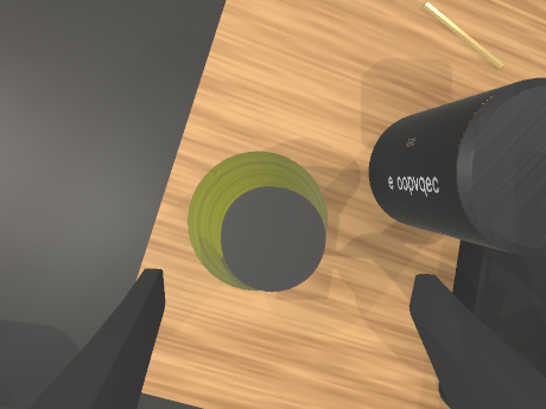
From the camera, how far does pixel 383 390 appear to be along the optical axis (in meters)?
0.291

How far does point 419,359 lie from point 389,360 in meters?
0.021

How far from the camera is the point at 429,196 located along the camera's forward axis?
20.0 centimetres

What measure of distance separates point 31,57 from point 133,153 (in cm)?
8.0

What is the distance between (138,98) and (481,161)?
192 millimetres

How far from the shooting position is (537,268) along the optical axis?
0.968ft

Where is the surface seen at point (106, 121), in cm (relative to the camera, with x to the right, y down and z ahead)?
(-10.1, -5.0, 25.5)

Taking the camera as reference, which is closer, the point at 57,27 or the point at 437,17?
the point at 57,27

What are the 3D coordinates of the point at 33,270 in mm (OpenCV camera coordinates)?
(-147, 41, 256)

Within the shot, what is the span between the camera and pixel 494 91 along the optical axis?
17.8cm

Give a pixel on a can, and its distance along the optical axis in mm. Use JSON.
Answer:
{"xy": [482, 168], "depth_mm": 170}

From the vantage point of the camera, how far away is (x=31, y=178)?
0.828ft

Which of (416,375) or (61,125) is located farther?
(416,375)

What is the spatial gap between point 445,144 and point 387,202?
77mm

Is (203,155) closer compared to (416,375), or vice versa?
(203,155)

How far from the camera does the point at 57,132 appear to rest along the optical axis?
252 mm

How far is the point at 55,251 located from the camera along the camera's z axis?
0.257m

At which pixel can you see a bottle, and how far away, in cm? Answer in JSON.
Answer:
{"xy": [259, 223], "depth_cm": 11.9}

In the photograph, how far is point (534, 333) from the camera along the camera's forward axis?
0.299 m
